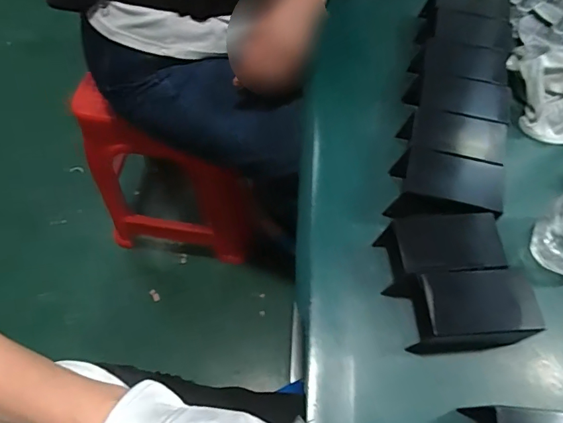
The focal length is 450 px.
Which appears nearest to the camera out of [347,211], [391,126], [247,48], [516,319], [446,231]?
[516,319]

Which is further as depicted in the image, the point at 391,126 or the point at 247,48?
the point at 247,48

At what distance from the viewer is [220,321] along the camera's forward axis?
117.7cm

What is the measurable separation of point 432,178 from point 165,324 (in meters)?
0.907

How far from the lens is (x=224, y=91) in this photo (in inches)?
26.49

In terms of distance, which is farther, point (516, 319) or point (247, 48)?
point (247, 48)

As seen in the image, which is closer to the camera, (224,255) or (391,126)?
(391,126)

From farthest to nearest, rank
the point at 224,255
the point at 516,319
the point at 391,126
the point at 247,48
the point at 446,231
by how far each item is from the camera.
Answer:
the point at 224,255
the point at 247,48
the point at 391,126
the point at 446,231
the point at 516,319

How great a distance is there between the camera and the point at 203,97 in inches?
26.82

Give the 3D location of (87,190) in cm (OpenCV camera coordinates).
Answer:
(-58.3, -6.3, 134.3)

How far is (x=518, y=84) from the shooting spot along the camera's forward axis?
1.799 feet

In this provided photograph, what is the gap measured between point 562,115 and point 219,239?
34.74 inches

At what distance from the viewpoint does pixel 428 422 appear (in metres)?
0.386

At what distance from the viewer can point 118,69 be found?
687mm

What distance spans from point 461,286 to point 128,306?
1.000 m

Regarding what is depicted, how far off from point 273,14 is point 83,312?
3.056 feet

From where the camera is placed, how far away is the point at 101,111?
0.853 m

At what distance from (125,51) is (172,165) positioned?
0.618 m

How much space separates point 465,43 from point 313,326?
1.206ft

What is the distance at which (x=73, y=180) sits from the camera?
4.677 ft

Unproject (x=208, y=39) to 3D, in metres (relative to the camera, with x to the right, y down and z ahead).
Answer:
(-0.112, -0.262, 0.682)

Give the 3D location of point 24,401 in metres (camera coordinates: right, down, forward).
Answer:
(-0.178, 0.131, 0.310)

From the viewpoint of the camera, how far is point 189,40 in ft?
2.217
